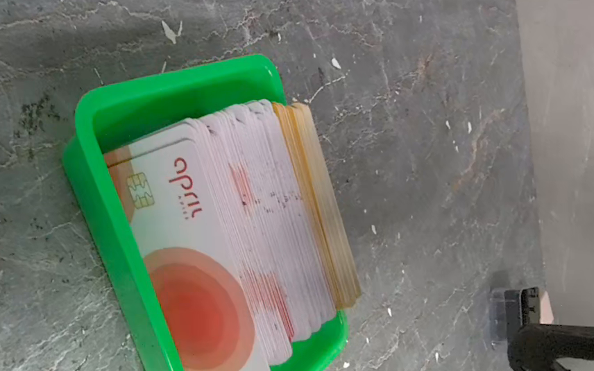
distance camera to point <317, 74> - 29.6 centimeters
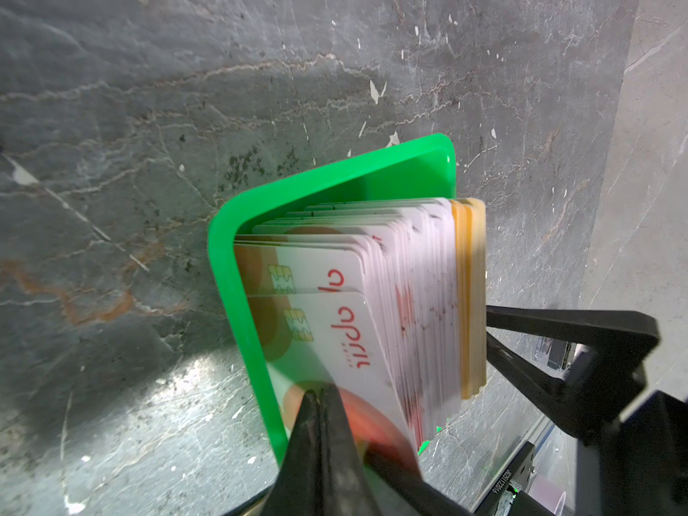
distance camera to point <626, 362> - 13.7 centimeters
